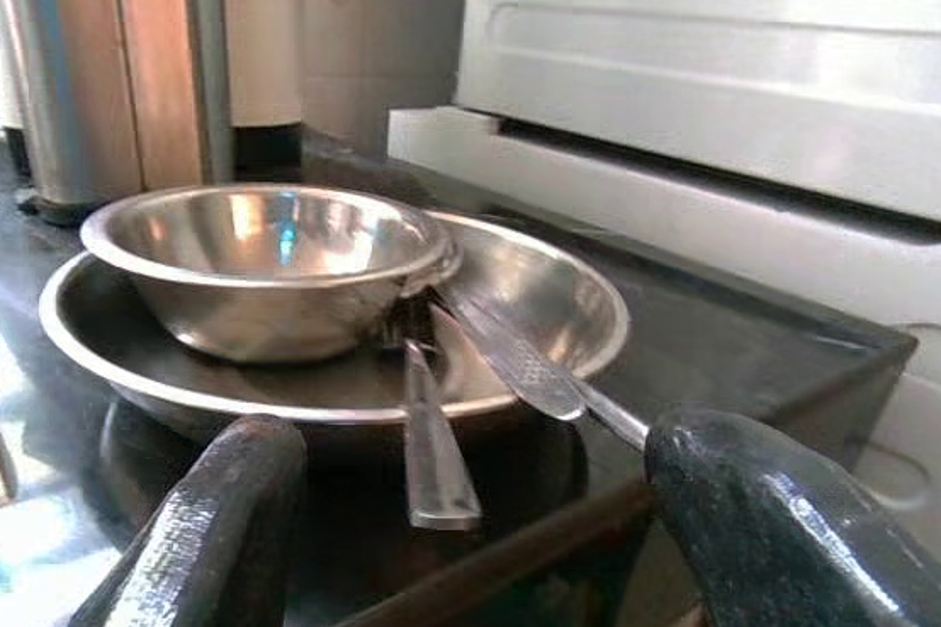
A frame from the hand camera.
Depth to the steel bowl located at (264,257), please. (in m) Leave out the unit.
0.256
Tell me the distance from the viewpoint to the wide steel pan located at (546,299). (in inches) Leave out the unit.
9.6
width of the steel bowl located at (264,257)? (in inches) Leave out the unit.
4.2
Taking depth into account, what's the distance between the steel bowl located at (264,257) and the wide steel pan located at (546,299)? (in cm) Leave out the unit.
10.6
